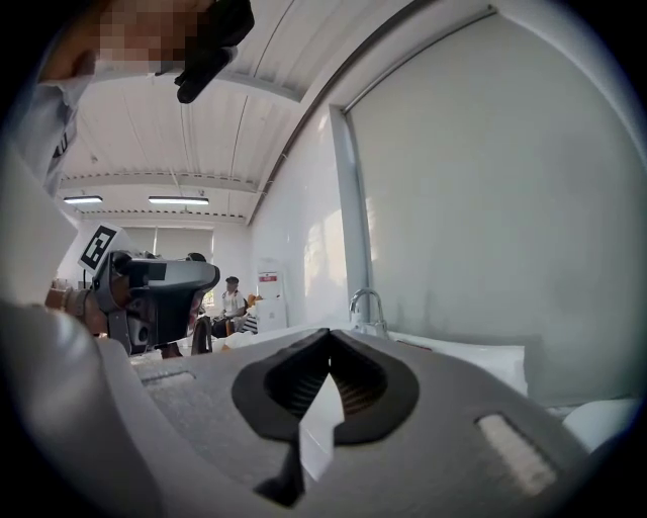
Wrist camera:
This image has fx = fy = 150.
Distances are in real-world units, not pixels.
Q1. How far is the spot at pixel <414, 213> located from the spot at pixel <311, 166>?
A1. About 3.3 feet

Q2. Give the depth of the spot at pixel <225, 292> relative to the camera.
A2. About 7.4 feet

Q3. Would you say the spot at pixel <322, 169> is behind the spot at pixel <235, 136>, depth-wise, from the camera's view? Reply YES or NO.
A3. NO

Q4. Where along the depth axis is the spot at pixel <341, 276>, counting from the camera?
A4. About 3.1 feet

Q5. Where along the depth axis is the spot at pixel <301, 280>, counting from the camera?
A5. About 4.5 feet

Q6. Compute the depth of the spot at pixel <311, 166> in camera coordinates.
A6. About 4.2 feet

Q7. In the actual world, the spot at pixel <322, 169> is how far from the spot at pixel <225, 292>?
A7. About 7.8 feet

